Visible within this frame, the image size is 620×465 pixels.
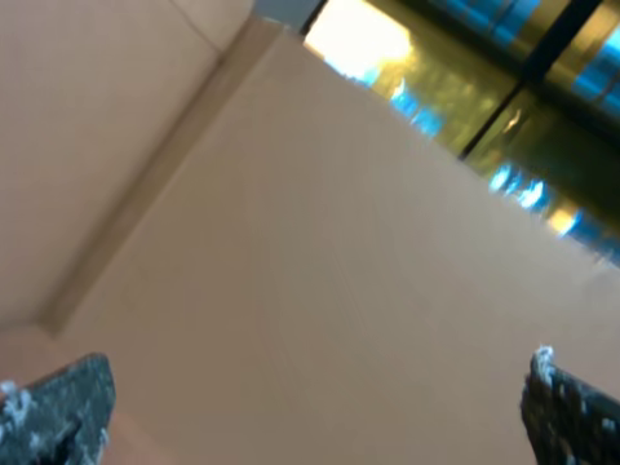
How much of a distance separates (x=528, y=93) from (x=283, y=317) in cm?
226.6

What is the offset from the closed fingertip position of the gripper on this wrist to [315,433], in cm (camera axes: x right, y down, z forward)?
(0.8, 32.2, 64.5)

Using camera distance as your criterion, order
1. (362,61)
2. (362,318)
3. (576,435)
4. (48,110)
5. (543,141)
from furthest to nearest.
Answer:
(362,61) > (543,141) > (362,318) > (48,110) > (576,435)

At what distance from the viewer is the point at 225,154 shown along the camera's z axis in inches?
31.15

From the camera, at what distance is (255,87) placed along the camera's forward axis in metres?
0.78

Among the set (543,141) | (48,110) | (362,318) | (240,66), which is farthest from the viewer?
(543,141)

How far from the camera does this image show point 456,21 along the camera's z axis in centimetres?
244.7

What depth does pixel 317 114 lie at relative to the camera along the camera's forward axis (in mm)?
745

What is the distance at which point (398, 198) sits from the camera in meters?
0.70

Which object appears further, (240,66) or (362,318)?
(240,66)

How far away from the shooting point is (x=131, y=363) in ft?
2.74

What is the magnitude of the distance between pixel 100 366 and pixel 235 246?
696 millimetres

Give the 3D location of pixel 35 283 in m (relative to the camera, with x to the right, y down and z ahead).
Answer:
(-0.525, 0.098, 0.816)

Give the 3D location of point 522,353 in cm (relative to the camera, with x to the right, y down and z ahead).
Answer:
(33.8, 19.2, 65.2)

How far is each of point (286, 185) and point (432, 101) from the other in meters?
2.04

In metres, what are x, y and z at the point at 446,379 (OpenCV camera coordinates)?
(0.225, 0.242, 0.683)

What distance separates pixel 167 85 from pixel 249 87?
0.475 ft

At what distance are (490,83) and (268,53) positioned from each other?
2057 mm

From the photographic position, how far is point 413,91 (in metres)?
2.53

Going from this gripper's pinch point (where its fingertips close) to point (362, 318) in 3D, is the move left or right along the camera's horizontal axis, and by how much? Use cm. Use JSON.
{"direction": "right", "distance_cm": 8.8}

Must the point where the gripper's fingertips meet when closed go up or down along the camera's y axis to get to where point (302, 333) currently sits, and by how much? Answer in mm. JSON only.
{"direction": "down", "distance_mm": 146}

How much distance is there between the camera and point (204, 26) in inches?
28.27

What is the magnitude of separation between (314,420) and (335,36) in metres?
2.48

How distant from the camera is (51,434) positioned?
77mm

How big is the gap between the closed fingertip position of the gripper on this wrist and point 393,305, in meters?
0.63

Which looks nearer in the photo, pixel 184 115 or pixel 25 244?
pixel 25 244
